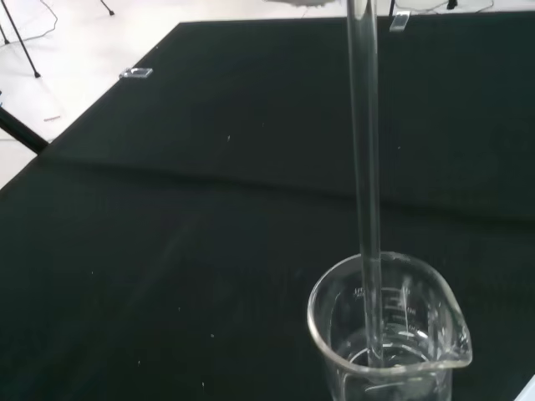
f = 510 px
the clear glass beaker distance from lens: 28.0cm
